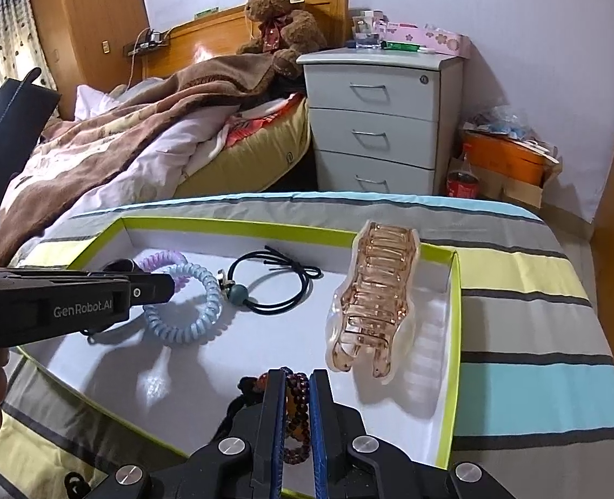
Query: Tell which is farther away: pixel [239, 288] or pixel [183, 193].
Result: My answer is pixel [183, 193].
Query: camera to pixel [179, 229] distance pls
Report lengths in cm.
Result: 25.3 centimetres.
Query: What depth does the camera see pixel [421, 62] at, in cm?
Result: Roughly 69.3 centimetres from the viewpoint.
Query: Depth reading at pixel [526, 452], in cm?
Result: The camera is 11.4 centimetres from pixel [526, 452].
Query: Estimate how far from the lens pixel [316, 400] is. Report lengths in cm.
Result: It's about 9.2 centimetres away.
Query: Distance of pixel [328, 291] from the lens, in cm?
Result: About 21.2 centimetres from the camera.
